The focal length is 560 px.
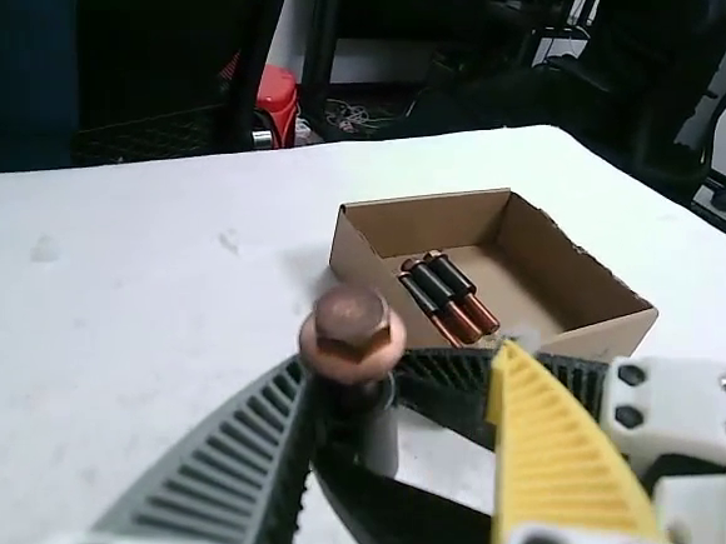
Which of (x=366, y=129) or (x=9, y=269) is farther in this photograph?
(x=366, y=129)

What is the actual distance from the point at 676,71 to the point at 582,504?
1660 mm

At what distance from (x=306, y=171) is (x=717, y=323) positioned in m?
0.359

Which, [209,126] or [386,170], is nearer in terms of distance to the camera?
[386,170]

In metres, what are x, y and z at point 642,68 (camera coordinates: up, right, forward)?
(0.550, 0.755, 1.516)

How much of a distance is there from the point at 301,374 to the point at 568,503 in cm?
5.6

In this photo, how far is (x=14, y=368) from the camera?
28.4 centimetres

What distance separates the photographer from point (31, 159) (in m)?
0.459

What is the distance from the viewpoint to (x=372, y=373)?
11.2 cm

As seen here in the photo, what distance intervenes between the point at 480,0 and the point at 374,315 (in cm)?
240.0

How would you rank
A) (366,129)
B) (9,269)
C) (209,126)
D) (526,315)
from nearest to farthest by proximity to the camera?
(9,269) < (526,315) < (209,126) < (366,129)

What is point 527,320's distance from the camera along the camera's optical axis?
1.273ft

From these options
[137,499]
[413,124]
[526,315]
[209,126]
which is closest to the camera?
[137,499]

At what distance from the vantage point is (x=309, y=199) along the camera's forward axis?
46.9cm

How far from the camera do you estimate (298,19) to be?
1.984m

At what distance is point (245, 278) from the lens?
1.222 feet

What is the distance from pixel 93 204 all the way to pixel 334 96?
6.294 ft

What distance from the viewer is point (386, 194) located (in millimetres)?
500

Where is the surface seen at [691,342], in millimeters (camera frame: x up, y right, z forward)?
(-51, 240, 411)

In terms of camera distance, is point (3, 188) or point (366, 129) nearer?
point (3, 188)

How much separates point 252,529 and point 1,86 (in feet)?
1.520

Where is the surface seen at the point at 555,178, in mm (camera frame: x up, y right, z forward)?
(102, 209, 610)

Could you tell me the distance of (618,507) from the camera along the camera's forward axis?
0.084 meters
